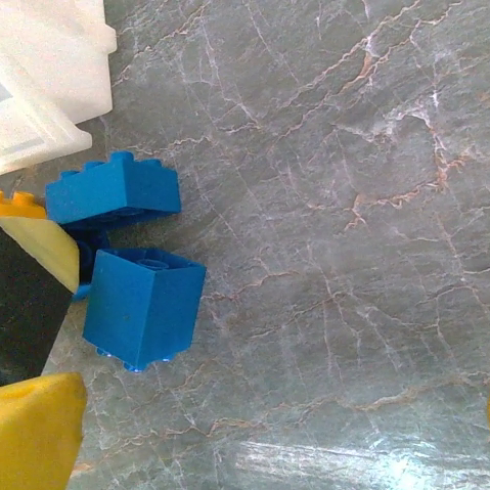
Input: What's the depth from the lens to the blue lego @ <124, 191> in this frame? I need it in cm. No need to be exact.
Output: 15 cm
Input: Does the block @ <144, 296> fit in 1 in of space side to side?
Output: No
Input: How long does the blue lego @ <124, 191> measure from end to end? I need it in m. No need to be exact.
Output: 0.06 m
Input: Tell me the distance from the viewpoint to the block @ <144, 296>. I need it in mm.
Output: 148 mm
